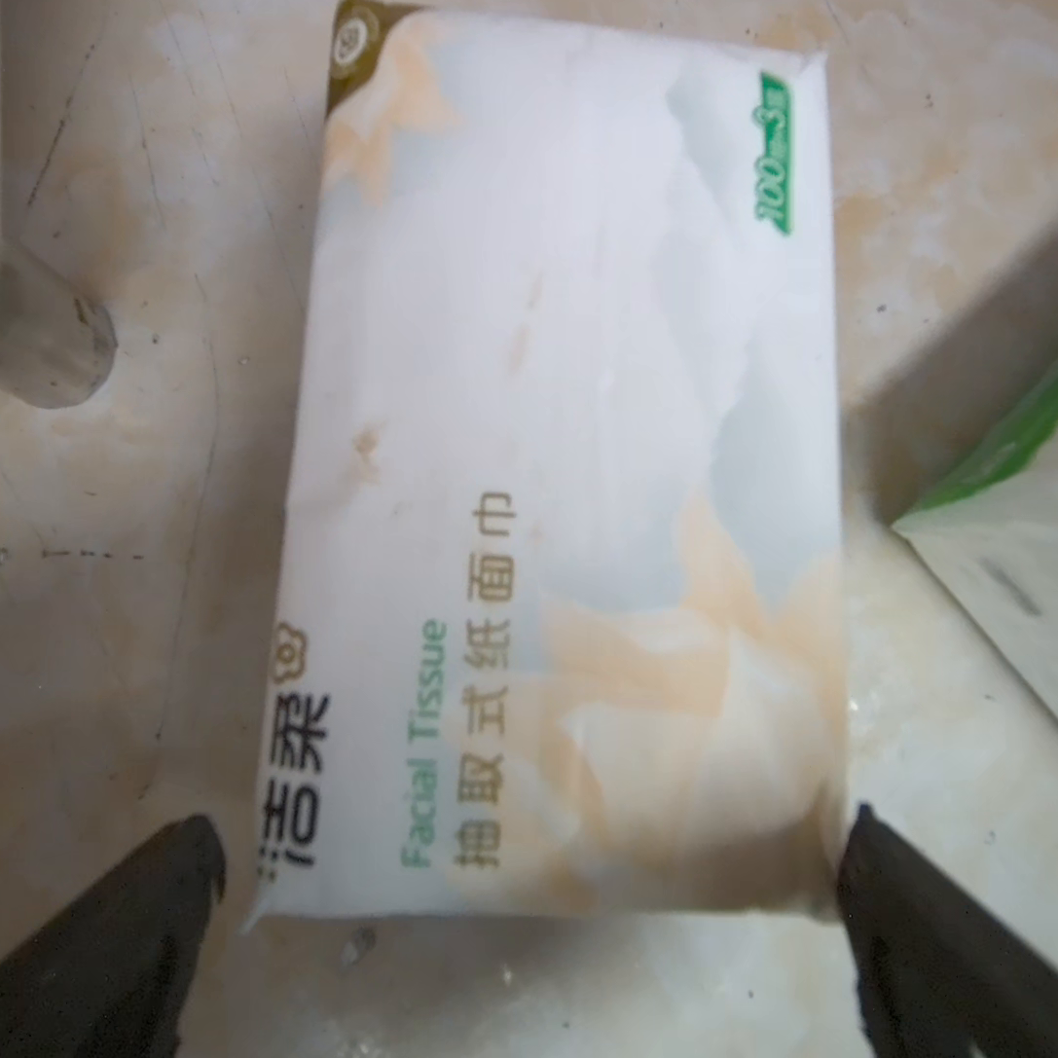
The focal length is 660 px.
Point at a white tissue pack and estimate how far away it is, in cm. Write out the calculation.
Pixel: (555, 729)
Edge pixels: (541, 913), (598, 28)
Span in the image = √((598 − 541)² + (913 − 28)²) = 887 px
Physical span ≈ 12.7 cm
Depth = focal length × physical span / span in the image = 660 × 12.7 / 887 = 9.4 cm
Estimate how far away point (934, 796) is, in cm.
14.9
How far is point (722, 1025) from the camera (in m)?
0.137
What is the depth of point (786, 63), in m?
0.114
